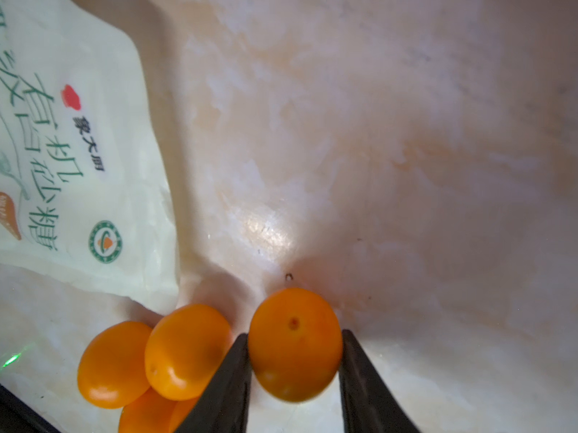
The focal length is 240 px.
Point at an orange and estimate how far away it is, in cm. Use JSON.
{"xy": [295, 336], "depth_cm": 7.5}
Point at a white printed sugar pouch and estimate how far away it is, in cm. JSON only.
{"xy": [64, 200], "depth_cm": 11.1}
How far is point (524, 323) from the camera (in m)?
0.080
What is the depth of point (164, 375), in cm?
8.9
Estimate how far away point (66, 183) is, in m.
0.108
